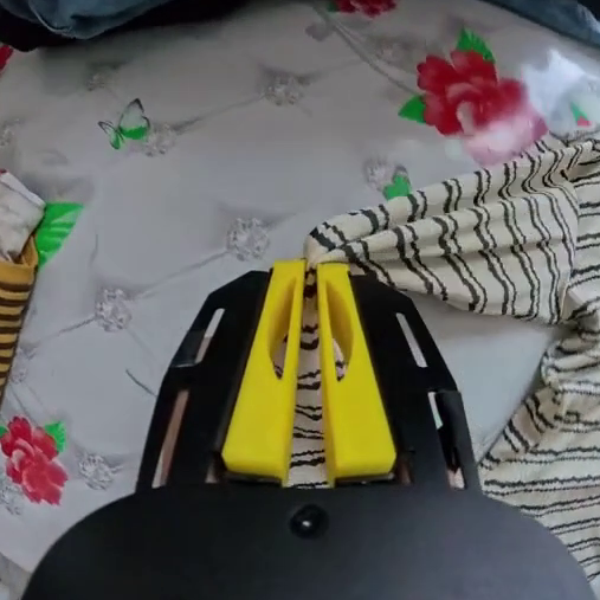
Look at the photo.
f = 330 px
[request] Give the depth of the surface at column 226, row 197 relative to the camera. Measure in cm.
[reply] Approx. 23.3 cm.
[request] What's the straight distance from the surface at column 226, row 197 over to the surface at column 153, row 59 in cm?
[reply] Approx. 16.6 cm.
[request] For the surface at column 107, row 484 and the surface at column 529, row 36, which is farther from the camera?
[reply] The surface at column 529, row 36.
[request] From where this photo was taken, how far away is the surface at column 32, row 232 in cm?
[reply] Approx. 22.6 cm.
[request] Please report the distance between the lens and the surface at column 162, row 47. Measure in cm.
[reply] Approx. 24.1 cm.
